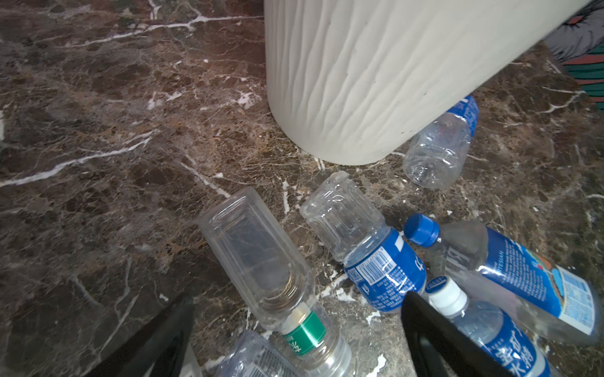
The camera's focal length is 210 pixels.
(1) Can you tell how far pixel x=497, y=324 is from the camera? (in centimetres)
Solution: approx. 18.5 cm
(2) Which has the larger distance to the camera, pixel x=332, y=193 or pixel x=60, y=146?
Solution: pixel x=60, y=146
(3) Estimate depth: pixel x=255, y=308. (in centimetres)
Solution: approx. 17.0 cm
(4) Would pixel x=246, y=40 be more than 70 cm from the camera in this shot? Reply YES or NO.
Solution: NO
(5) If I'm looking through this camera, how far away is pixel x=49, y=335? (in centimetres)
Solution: approx. 17.8 cm
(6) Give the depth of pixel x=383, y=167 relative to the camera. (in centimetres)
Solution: approx. 29.6 cm
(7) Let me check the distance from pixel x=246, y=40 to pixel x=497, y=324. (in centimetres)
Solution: approx. 44.3 cm
